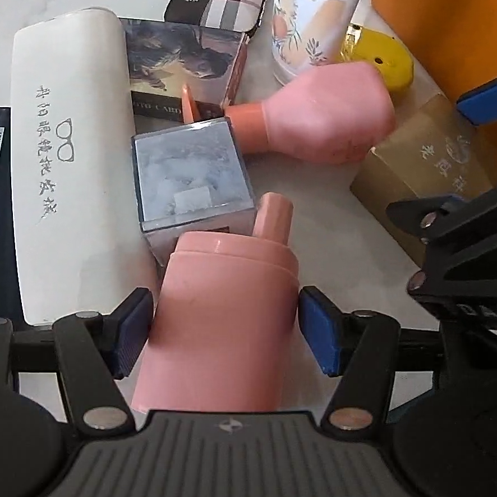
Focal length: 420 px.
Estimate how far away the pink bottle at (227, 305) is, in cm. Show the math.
True span: about 4.6 cm
Endpoints: (160, 292), (295, 319)
Span in pixels = sqrt((295 - 160)^2 + (319 - 292)^2) = 138 px
Distance = focal length * true span / span in pixels = 420 * 4.6 / 138 = 14.0 cm
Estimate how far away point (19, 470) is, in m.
0.04
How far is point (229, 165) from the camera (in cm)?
17.1
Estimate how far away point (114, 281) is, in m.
0.16
